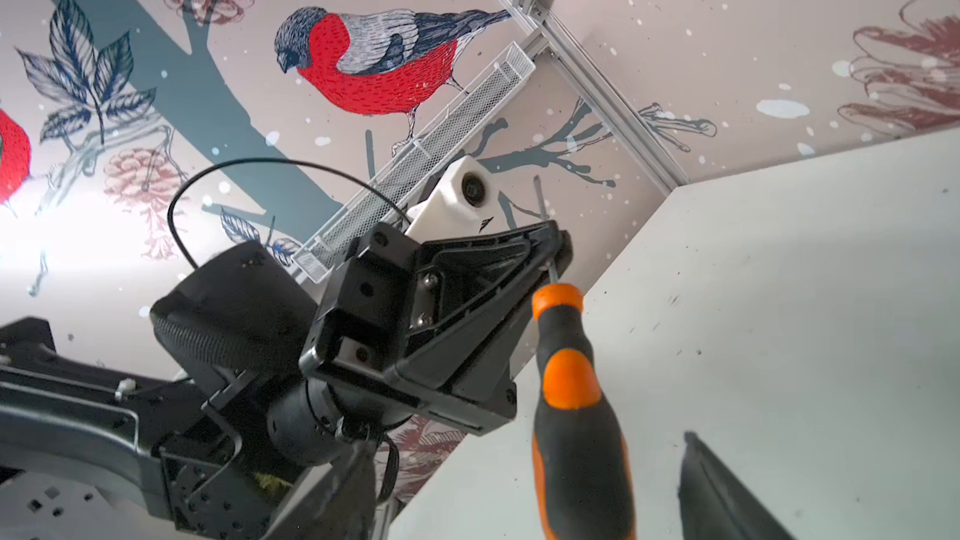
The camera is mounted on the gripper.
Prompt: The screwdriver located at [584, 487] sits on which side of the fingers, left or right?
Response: Right

